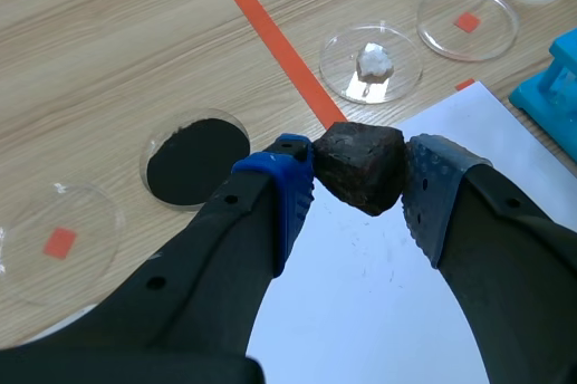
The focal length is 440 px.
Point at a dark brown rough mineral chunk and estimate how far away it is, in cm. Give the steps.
Position in the image: (358, 159)
Edge pixels: (314, 169), (405, 169)
Size in the image = 405 − 314 = 91 px
Physical size ≈ 2.9 cm
Distance = focal length × physical size ÷ size in the image = 440 × 2.9 ÷ 91 = 14.0 cm
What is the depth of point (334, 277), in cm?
30.1
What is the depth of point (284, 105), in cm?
37.6
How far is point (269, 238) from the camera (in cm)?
11.7
